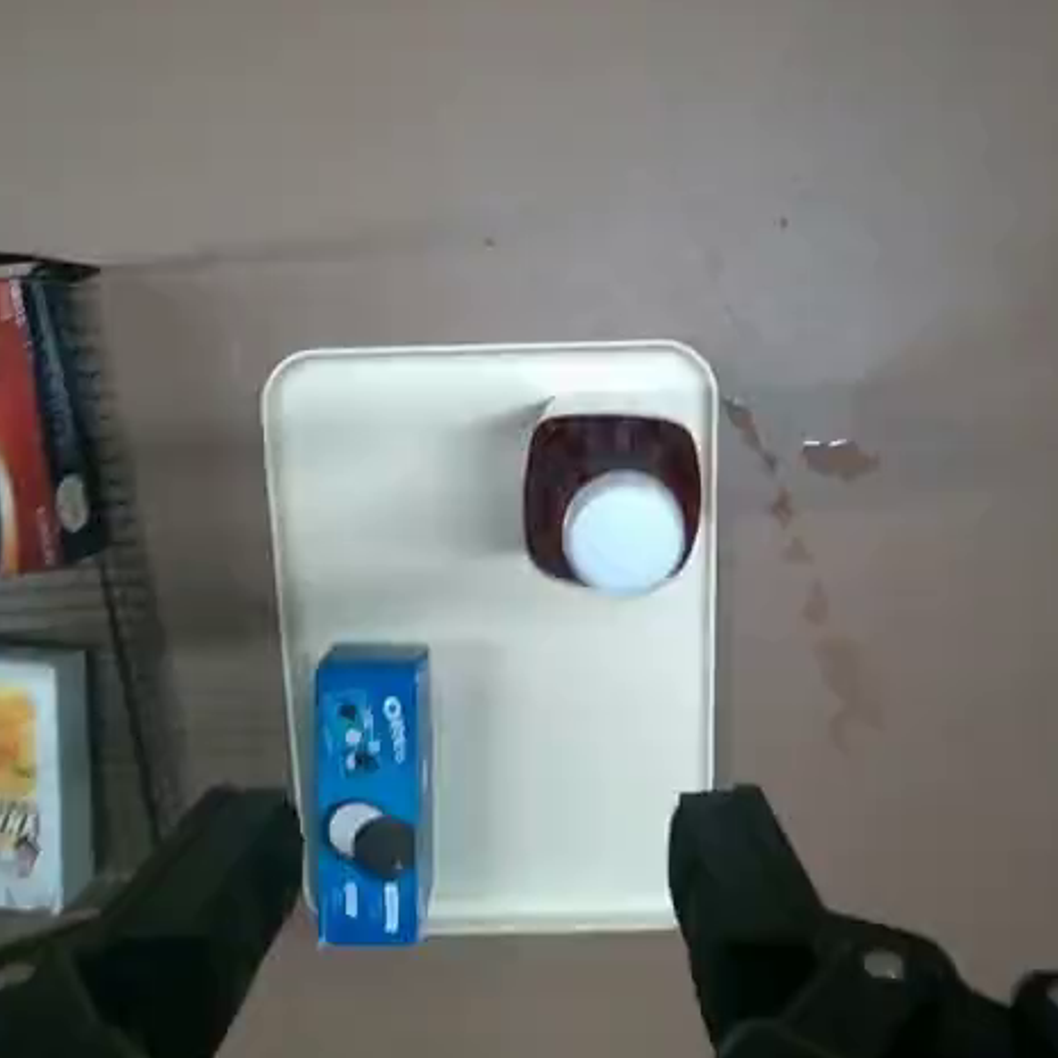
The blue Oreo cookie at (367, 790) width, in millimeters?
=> ~65 mm
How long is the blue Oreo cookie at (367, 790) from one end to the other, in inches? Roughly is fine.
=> ~7 in
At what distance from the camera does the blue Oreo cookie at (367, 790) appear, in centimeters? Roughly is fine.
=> ~51 cm
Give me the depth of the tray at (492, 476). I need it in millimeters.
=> ~536 mm
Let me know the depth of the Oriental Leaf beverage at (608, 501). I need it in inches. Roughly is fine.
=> ~11 in
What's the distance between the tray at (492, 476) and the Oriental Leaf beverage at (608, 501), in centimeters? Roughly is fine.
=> ~26 cm
